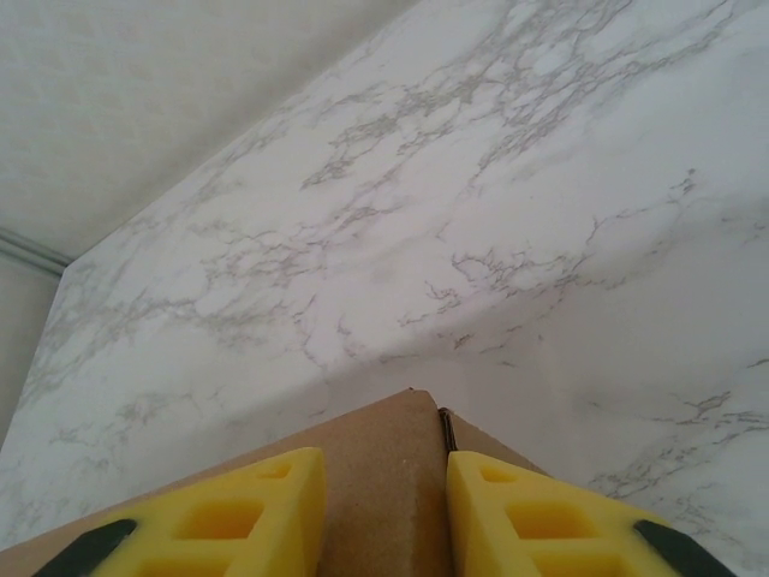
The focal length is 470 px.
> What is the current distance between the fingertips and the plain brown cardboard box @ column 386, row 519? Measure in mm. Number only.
9
